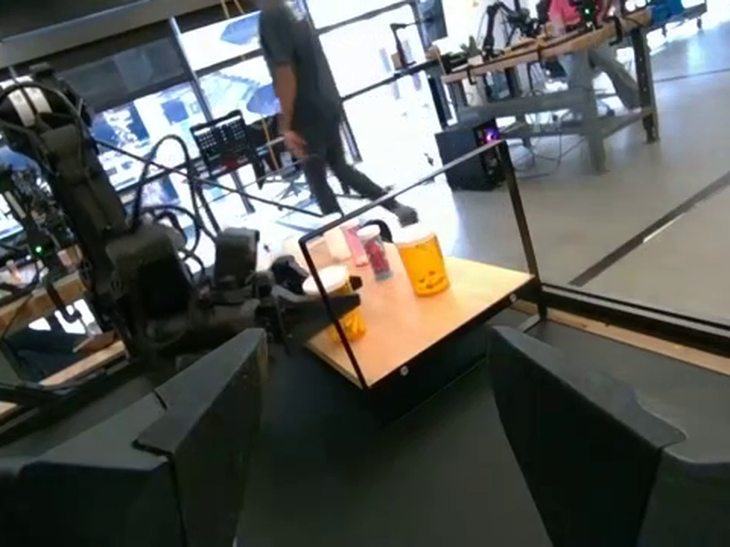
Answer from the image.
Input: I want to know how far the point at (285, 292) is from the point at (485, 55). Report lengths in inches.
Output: about 132.7 inches
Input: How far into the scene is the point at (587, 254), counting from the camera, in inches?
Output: about 92.3 inches
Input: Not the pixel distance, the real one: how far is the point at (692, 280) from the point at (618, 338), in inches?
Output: about 71.0 inches
